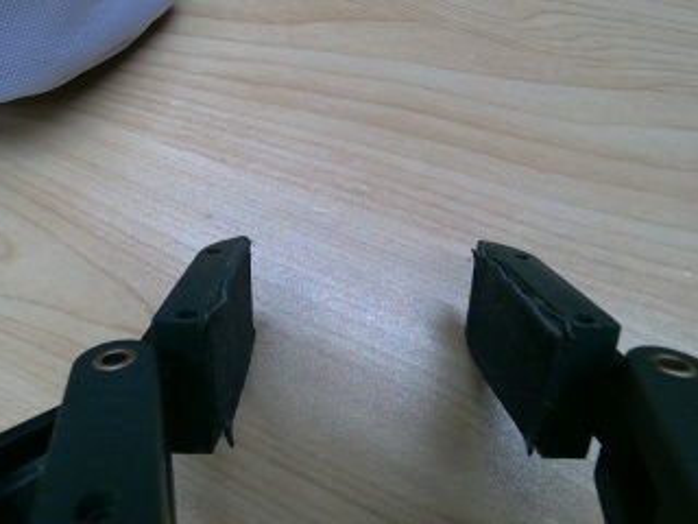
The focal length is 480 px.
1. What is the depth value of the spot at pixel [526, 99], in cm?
about 14.9 cm
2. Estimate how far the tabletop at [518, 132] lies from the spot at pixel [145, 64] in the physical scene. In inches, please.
about 4.6 in
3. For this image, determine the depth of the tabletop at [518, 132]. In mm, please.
about 142 mm
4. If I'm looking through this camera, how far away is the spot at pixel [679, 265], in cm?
about 12.2 cm
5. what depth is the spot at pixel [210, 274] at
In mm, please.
about 79 mm
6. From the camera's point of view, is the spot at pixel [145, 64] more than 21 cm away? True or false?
false
